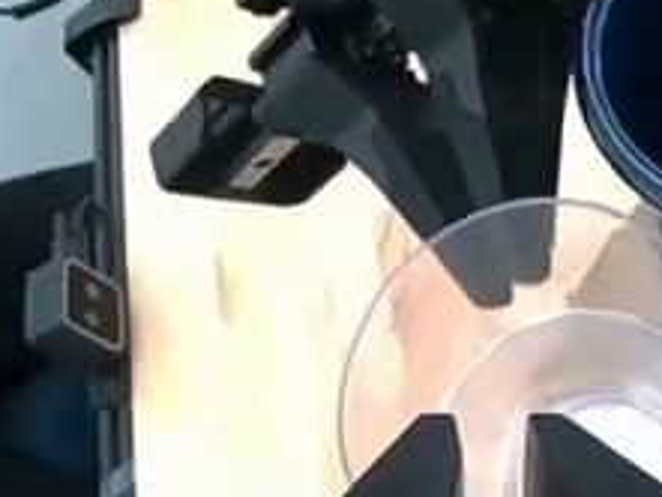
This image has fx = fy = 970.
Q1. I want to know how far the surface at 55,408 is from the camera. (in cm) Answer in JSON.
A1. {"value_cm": 82.3}

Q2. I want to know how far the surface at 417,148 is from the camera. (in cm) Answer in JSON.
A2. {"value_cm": 23.6}

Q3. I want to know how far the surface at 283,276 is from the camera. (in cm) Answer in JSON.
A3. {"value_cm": 51.0}

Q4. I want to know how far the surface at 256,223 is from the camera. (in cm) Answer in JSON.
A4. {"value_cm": 53.7}

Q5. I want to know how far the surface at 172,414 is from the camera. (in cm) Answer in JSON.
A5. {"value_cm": 49.8}

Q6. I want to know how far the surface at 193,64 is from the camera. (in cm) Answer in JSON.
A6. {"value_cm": 62.9}

